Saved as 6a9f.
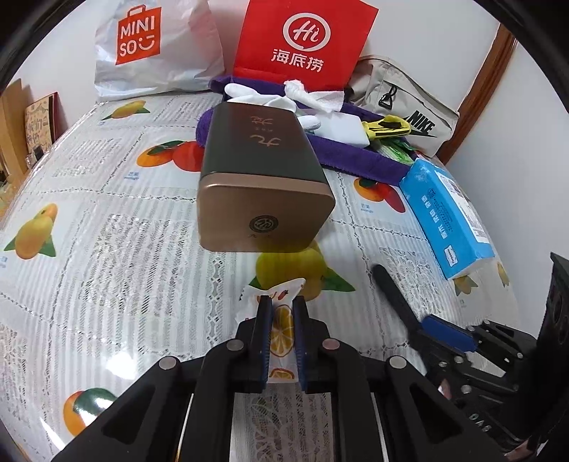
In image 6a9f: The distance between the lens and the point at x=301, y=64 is 0.299 m.
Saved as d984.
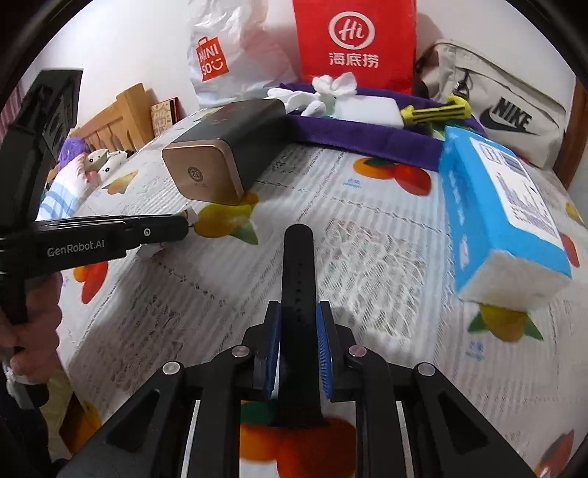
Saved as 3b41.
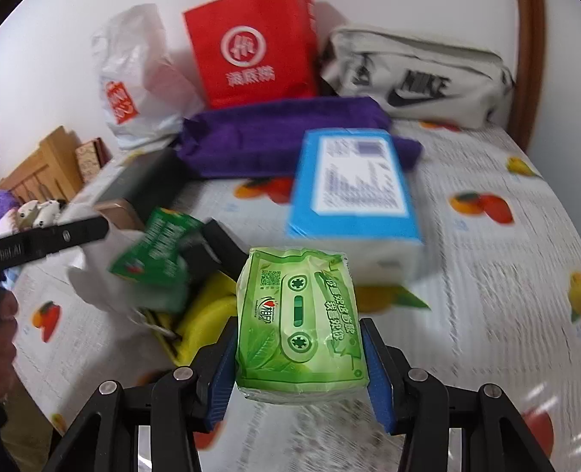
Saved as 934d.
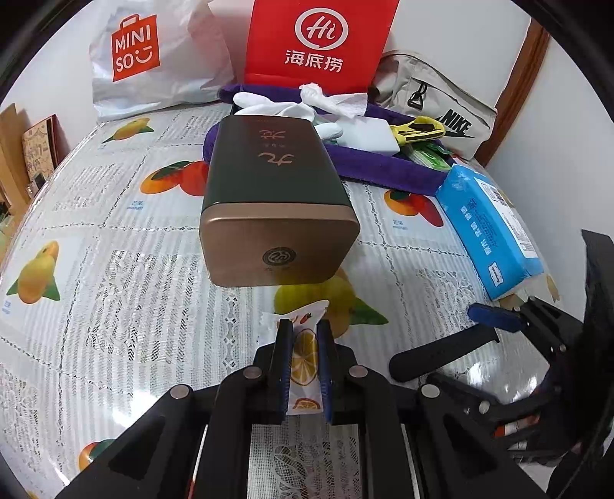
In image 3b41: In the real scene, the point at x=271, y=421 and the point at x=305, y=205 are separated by 0.147 m, point to point.
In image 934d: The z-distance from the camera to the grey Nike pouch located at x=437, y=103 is 0.327 m.
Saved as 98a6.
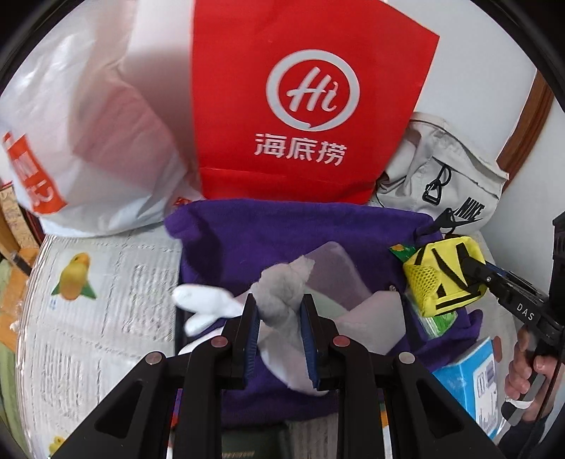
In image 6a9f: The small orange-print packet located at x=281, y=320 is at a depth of 0.118 m.
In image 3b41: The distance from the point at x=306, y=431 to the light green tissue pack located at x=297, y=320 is 0.085 m.
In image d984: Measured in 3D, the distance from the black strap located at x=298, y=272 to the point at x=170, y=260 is 0.107 m.
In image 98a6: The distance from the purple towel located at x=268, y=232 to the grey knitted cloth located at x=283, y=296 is 0.137 m.
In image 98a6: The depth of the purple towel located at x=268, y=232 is 0.240 m.
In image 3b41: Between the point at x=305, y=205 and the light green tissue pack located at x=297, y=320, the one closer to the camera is the light green tissue pack located at x=297, y=320.
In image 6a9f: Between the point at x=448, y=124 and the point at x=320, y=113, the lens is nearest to the point at x=320, y=113.
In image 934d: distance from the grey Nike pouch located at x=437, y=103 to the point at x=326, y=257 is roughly 0.452 m
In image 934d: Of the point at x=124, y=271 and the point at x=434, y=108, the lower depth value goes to the point at x=124, y=271.
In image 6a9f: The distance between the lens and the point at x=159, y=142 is 0.200 m.
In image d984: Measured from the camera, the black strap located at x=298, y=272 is 0.142 m away.
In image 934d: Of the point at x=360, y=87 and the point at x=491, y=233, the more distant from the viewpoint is the point at x=360, y=87.
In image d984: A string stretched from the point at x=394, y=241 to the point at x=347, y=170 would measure 0.097 m.
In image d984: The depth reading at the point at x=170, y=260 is 0.163 m.
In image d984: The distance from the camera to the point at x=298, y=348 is 0.111 m.
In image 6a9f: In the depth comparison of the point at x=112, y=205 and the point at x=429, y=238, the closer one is the point at x=112, y=205.
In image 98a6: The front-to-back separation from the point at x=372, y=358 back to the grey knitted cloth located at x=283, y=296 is 0.038 m.
